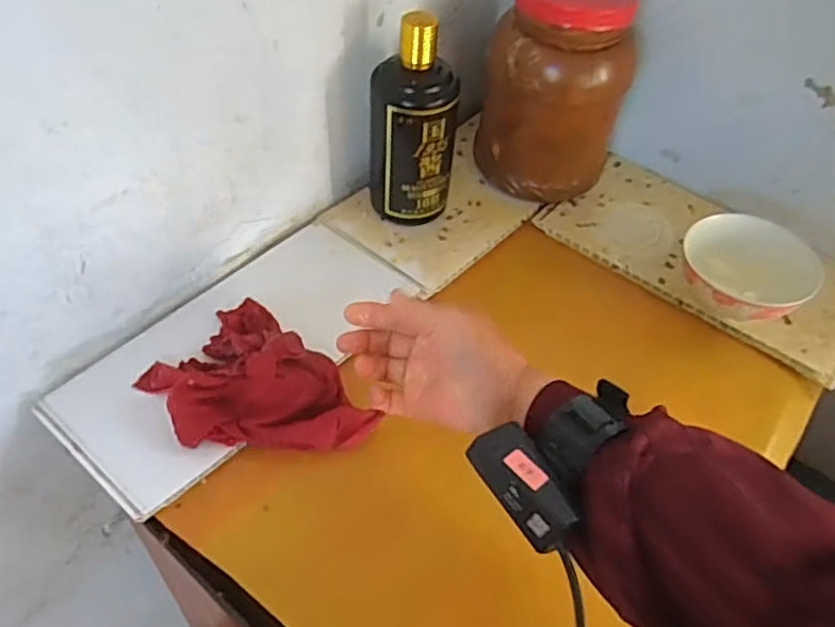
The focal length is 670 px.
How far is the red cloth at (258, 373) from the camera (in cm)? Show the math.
Opposite edges: (219, 311), (346, 447)
Real size ~ 14.5 cm
Size in the image = sqrt((346 - 219)**2 + (447 - 311)**2) = 186 px
Distance from the camera = focal length * real size / size in the image = 670 * 14.5 / 186 = 52.2 cm
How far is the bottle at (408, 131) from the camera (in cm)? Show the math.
Opposite edges: (413, 10), (413, 225)
Real size ~ 19.9 cm
Size in the image = 225 - 10 = 215 px
Distance from the camera = focal length * real size / size in the image = 670 * 19.9 / 215 = 62.0 cm
